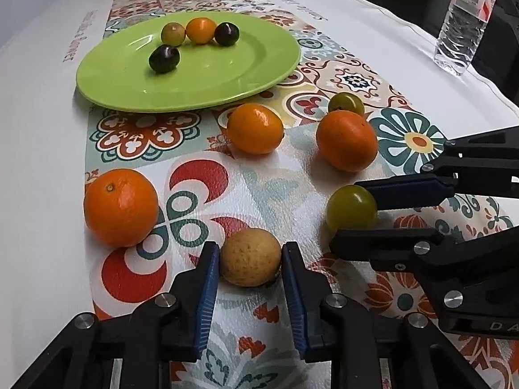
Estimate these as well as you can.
Question: Where should a robot be, left or right of the green plate at [115, 77], to push it away from the side edge of the picture it's nearest?
Answer: left

Question: Which side of the green plate at [115, 77] do I nudge, left or right, so it ends up farther from the middle of the image?
Answer: right

